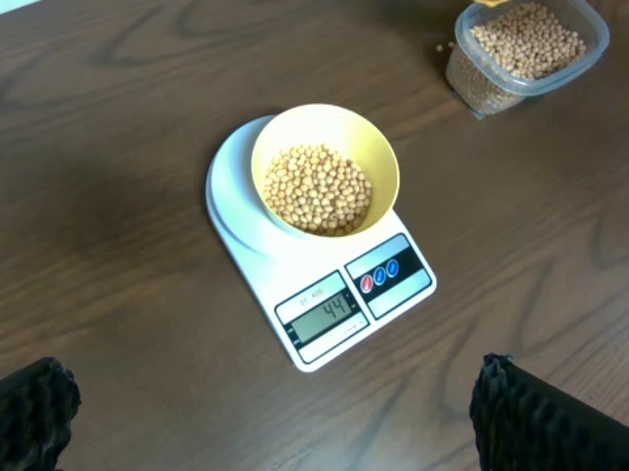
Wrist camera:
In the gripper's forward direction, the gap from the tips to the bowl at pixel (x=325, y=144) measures 12 in.
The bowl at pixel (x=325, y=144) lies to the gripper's right.
